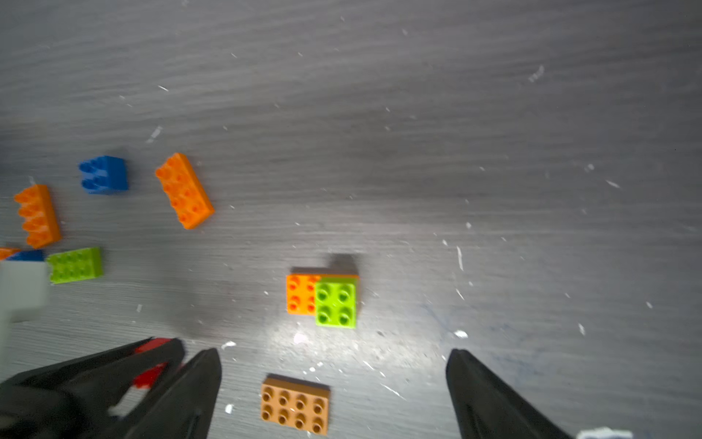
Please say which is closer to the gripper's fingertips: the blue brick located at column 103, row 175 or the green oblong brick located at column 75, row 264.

The blue brick.

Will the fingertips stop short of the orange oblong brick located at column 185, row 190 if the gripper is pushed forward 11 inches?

No.

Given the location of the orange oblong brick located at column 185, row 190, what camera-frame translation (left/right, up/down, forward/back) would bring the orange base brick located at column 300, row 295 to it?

4.4 inches left / 3.4 inches up / 0.8 inches forward.

